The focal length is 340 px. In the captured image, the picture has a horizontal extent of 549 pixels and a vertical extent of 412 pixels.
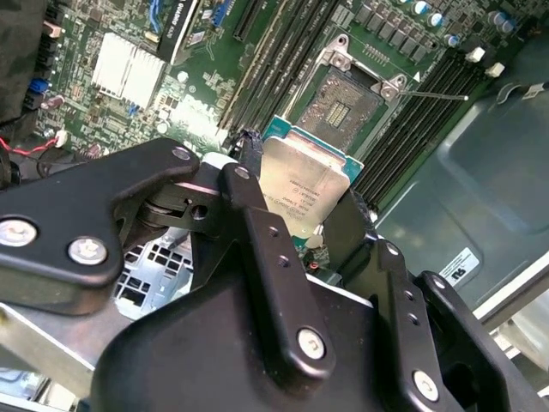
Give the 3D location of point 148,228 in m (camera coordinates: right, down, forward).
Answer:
(-0.038, 0.008, 0.103)

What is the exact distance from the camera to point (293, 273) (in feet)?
0.259

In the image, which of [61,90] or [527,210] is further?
[61,90]

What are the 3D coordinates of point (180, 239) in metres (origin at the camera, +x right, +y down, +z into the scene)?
(-0.096, 0.038, 0.351)

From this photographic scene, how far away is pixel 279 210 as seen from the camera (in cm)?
15.9

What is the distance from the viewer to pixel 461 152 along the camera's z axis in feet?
0.883

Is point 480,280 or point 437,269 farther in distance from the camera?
point 437,269

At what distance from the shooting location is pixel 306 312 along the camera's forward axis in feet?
0.229

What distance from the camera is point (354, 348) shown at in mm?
78

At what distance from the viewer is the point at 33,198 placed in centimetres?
6.7

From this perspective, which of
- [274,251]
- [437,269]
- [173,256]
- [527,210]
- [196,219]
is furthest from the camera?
[173,256]

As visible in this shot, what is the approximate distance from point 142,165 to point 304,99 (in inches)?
7.96

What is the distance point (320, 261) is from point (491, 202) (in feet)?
0.578

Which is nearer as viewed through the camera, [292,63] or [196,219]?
[196,219]

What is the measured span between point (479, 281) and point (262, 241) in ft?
0.568

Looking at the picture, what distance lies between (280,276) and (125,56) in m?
0.241

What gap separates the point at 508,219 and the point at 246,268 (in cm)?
19.1

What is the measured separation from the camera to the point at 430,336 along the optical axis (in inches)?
3.35

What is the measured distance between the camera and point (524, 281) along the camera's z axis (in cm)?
17.0

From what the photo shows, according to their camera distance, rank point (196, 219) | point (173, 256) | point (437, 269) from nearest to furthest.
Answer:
point (196, 219), point (437, 269), point (173, 256)

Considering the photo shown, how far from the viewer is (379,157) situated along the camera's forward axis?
0.972 feet

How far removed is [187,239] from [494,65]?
1.005 ft

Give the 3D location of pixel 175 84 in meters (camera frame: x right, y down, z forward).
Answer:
(-0.078, -0.094, 0.268)
